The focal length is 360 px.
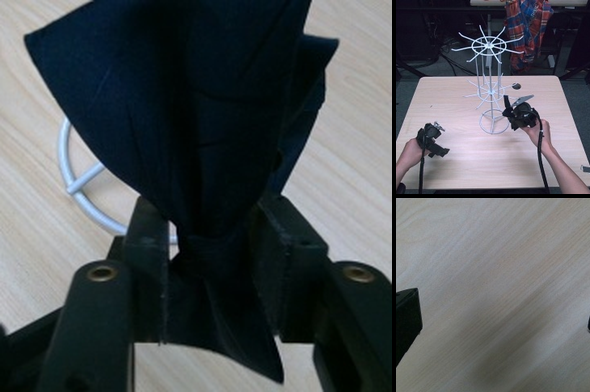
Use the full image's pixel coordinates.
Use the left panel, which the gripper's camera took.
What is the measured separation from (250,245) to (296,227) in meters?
0.02

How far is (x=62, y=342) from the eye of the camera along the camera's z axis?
0.173 feet

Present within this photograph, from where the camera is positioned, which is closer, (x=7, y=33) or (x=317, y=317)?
(x=317, y=317)

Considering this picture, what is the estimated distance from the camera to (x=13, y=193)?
0.21 metres

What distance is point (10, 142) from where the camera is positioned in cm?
22.3

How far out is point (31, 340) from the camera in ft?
0.21

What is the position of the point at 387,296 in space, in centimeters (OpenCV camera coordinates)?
(3.5, 1.8, 6.6)

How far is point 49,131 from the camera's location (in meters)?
0.23

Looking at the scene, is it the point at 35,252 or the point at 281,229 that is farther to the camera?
the point at 35,252

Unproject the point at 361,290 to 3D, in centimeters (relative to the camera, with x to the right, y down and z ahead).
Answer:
(3.1, 1.7, 6.7)

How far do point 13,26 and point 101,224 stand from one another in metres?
0.17

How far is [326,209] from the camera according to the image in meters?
0.23

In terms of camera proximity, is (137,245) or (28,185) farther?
(28,185)

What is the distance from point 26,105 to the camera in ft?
0.77

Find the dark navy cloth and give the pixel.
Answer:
(193, 123)

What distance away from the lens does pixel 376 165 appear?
245 mm

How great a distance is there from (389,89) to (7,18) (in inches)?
11.50
